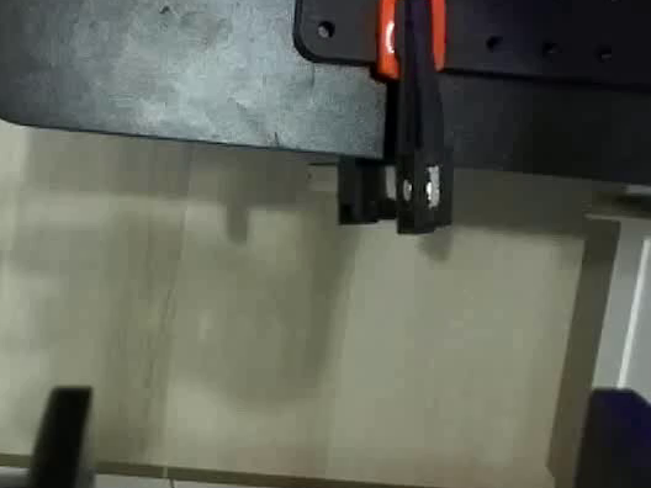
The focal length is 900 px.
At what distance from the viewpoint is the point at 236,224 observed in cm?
116.5

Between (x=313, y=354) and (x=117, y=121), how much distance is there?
0.824m

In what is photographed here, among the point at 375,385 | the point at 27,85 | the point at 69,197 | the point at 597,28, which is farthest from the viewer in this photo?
the point at 375,385

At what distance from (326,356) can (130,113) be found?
2.719 ft

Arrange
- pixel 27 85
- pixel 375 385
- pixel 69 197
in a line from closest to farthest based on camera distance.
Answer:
pixel 27 85
pixel 69 197
pixel 375 385

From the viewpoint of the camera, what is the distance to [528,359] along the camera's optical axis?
1.263 m

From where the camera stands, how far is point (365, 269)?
121.3 centimetres

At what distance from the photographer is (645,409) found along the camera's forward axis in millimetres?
154

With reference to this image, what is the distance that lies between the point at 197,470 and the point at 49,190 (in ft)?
1.377

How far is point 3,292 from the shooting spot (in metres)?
1.108

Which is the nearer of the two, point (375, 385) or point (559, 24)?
point (559, 24)

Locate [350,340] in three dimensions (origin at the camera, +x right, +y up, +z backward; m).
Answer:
(0.031, -0.129, -1.218)

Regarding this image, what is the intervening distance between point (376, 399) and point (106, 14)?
2.941ft

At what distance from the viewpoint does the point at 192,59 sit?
1.376 ft

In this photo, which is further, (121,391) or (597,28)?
(121,391)

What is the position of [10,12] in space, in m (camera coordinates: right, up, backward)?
(-0.142, 0.105, -0.401)

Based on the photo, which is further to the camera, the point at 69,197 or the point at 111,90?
the point at 69,197

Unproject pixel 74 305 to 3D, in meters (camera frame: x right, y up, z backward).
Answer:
(-0.321, -0.077, -1.128)

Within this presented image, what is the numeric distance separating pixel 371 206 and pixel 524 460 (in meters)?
0.900

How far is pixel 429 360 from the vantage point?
1.241 m

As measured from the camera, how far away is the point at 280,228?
1179mm

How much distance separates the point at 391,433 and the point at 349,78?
34.48 inches

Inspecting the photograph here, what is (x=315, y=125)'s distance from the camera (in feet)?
1.424
